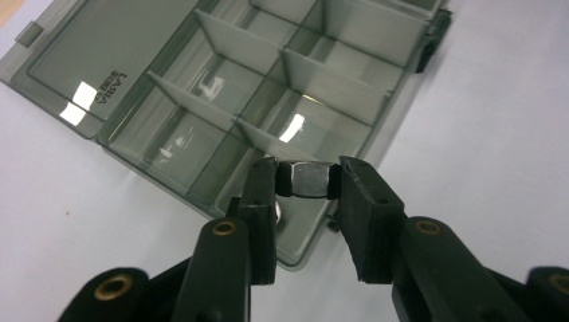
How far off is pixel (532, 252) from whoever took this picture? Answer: Roughly 0.159m.
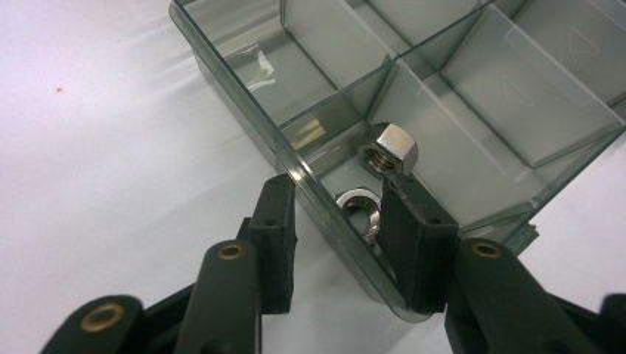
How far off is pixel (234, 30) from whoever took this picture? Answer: Roughly 0.152m.
